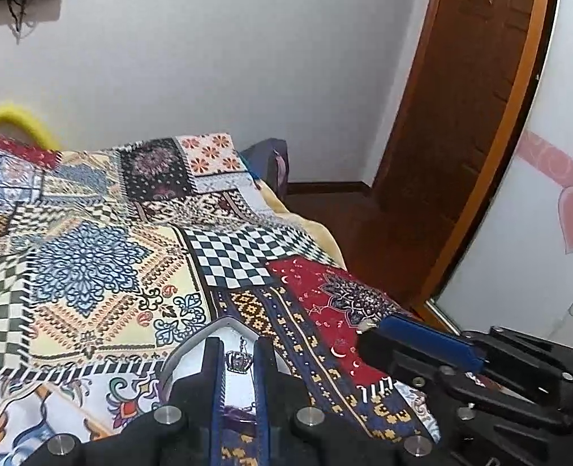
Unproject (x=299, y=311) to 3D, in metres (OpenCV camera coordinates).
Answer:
(0.014, 0.079, 0.349)

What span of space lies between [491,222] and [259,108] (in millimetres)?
1138

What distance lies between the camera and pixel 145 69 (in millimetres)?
1196

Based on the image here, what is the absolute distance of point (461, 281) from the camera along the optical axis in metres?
1.20

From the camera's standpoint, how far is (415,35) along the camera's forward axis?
70.69 inches

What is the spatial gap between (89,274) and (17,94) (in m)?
1.17

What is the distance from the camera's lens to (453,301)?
122.8 cm

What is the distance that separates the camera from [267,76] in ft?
5.01

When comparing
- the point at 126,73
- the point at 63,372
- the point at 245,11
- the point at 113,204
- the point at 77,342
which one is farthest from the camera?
the point at 245,11

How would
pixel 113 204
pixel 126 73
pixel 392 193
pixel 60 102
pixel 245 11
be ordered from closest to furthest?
pixel 113 204
pixel 60 102
pixel 126 73
pixel 245 11
pixel 392 193

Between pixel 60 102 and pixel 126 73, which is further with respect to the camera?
pixel 126 73

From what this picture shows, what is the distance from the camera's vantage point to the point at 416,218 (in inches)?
78.71

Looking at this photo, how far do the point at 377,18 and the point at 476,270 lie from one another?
4.688 ft

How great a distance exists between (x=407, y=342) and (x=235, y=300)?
22.7 cm

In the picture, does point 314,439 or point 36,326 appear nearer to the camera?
point 314,439

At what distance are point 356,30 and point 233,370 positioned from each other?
1.88m

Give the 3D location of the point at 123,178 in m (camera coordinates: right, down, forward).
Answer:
(-0.338, -0.121, 0.667)

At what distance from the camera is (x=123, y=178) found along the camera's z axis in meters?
0.67

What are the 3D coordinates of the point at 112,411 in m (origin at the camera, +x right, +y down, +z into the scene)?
(-0.127, 0.132, 0.210)

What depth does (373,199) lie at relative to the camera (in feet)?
7.53

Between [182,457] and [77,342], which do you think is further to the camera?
[77,342]

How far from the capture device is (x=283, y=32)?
1.43 m

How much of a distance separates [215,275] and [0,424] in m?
0.26
